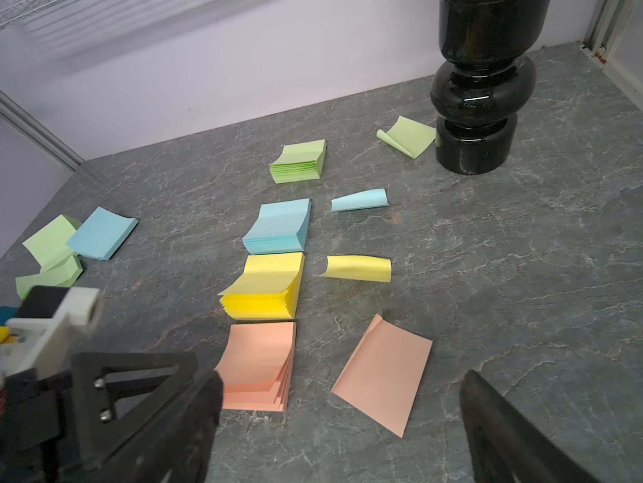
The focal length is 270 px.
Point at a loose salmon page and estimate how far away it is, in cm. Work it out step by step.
Location: (385, 373)
Opposite edges: (352, 354), (417, 390)
Span in pixels = sqrt((417 - 352)^2 + (390 - 354)^2) = 74 px
True span ≈ 6.4 cm
Distance = focal length * true span / span in pixels = 270 * 6.4 / 74 = 23.4 cm
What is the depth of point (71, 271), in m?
0.435
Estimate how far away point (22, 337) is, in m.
0.183
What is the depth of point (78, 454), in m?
0.154
